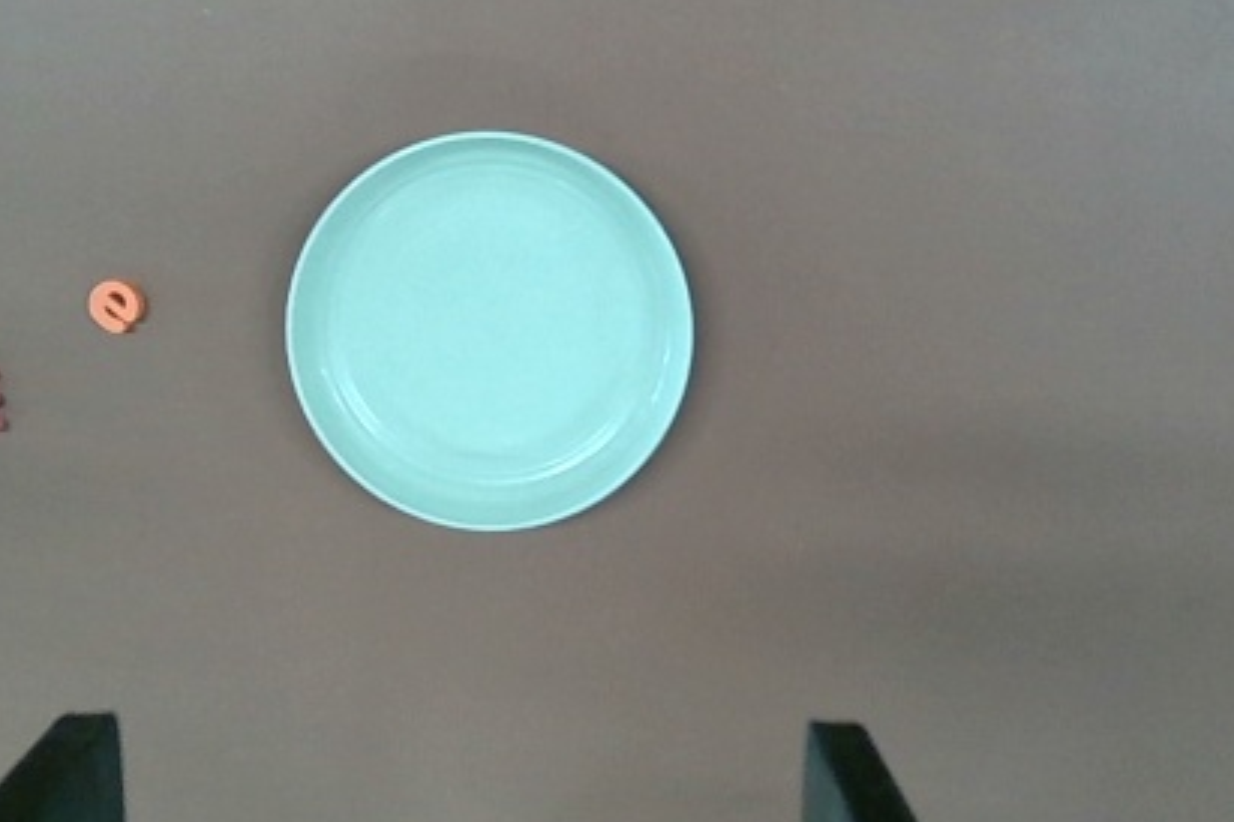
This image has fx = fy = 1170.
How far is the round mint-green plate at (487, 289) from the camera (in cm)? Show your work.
Real size ~ 19.8 cm
Edges: (289, 331), (692, 331)
Size in the image = 692 - 289 = 403 px
Depth = focal length * real size / size in the image = 1170 * 19.8 / 403 = 57.5 cm
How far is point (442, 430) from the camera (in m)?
0.598
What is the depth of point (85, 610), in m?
0.630
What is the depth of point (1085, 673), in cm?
61.5
